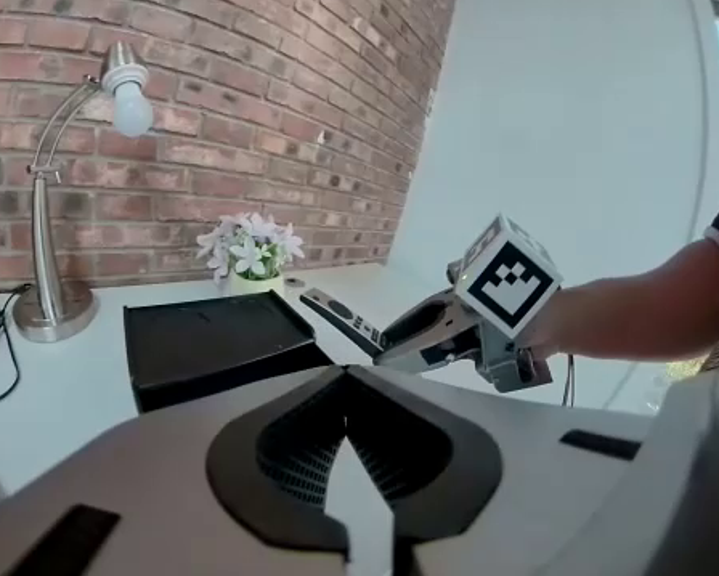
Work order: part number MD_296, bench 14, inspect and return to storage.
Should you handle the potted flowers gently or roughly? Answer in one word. Gently
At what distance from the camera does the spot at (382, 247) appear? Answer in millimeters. ~1057 millimeters.
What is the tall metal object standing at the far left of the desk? It is a desk lamp with an exposed bulb.
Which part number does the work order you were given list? The work order lists part number MD_296.
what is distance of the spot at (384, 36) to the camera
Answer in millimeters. ~520 millimeters.
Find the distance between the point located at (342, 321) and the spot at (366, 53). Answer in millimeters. ~766 millimeters.
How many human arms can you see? Just one
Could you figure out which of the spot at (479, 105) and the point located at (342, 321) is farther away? The spot at (479, 105).
